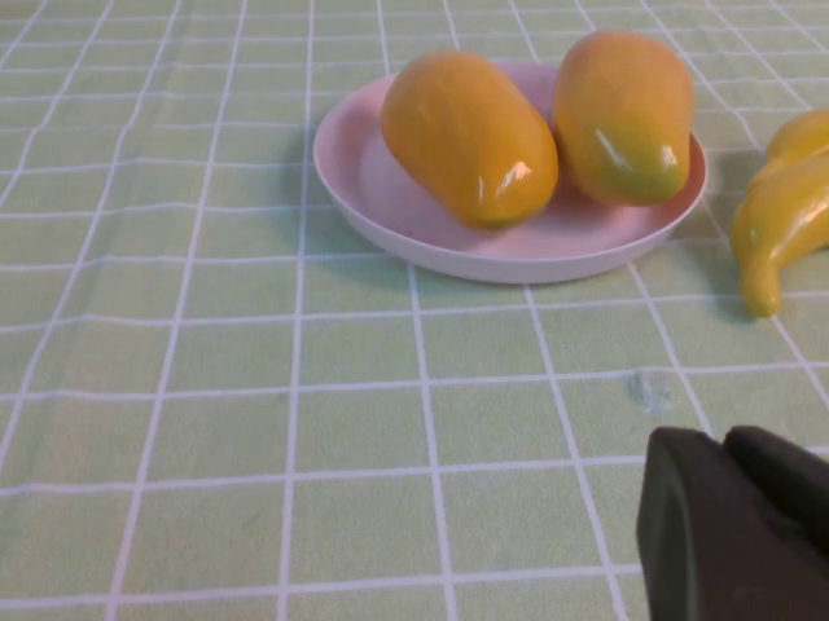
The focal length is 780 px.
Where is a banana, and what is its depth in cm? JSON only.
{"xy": [781, 219], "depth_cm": 31.9}
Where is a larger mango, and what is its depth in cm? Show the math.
Pixel: (461, 130)
Opposite edges: (425, 187), (520, 91)
Size in pixels = sqrt((520 - 425)**2 + (187 - 91)**2) = 135 px
Real size ~ 6.2 cm
Depth = focal length * real size / size in pixels = 780 * 6.2 / 135 = 35.8 cm
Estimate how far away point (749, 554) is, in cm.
7.8
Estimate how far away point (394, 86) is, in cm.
37.3
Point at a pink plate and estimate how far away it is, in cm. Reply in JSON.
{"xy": [583, 238], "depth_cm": 35.4}
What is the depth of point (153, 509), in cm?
25.0
